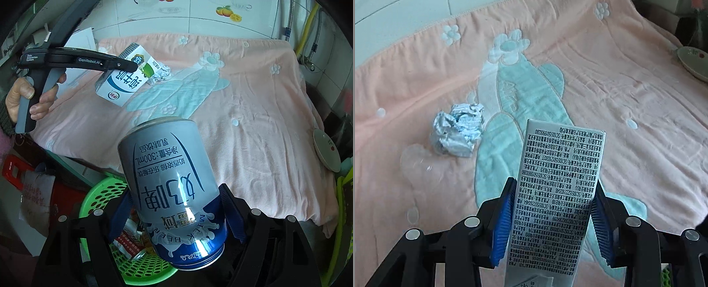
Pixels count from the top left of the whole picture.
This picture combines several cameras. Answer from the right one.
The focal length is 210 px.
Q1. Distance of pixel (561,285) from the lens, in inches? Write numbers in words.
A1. four inches

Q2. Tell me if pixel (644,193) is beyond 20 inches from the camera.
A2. no

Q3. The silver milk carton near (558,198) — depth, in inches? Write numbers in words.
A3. four inches

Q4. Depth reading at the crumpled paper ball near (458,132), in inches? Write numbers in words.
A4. ten inches

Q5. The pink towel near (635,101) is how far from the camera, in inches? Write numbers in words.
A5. fourteen inches

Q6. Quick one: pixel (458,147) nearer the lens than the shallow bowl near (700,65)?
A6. yes

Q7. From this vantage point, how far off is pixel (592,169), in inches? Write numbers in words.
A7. four inches

